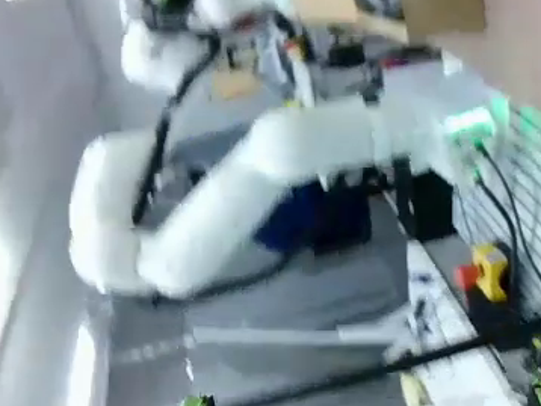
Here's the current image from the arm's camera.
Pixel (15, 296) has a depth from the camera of 281 centimetres.
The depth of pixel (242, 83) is 328 centimetres.
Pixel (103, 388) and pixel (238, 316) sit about 114 centimetres from each other.
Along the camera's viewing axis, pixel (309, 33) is 230 centimetres out.
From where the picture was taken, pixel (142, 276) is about 88 centimetres away.
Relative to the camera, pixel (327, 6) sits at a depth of 74 centimetres.
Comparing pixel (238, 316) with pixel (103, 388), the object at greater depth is pixel (238, 316).
